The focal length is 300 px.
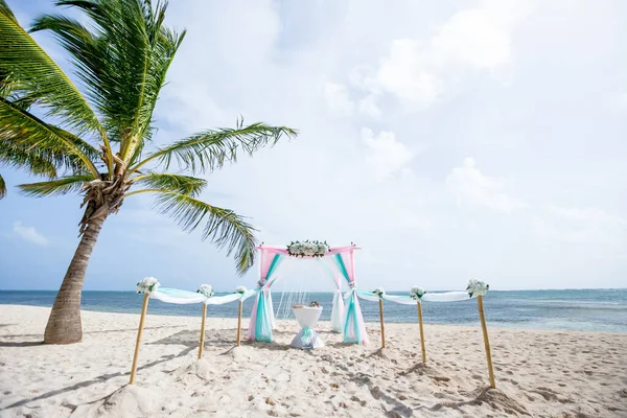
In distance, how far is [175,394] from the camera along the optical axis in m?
3.47

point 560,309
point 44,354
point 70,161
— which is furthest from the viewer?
point 560,309

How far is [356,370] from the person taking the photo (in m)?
4.64

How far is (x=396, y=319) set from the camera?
17.3 m

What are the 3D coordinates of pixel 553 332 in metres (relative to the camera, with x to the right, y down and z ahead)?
(6.96, 3.60, 8.57)

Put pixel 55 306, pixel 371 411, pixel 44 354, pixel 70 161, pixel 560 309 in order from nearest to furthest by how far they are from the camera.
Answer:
pixel 371 411 → pixel 44 354 → pixel 55 306 → pixel 70 161 → pixel 560 309

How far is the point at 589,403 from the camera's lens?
11.2 feet

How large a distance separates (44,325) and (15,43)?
8514 millimetres

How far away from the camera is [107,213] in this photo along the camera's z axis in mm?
5906

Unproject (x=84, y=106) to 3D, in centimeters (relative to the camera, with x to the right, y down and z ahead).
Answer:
(-375, -168, 482)

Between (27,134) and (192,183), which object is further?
(192,183)

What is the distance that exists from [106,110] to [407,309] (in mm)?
24150

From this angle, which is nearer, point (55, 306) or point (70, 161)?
point (55, 306)

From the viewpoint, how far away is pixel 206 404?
3256mm

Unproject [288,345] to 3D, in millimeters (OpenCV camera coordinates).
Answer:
(-554, 3075, 6656)

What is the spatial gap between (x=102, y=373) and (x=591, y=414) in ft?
19.3

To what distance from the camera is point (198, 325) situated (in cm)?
982

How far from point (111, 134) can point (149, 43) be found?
2062mm

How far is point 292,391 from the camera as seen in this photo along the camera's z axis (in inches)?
149

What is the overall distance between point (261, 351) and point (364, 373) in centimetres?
236

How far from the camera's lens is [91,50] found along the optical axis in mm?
5195

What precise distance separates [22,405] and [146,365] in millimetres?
1654

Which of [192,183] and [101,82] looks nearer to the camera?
[101,82]
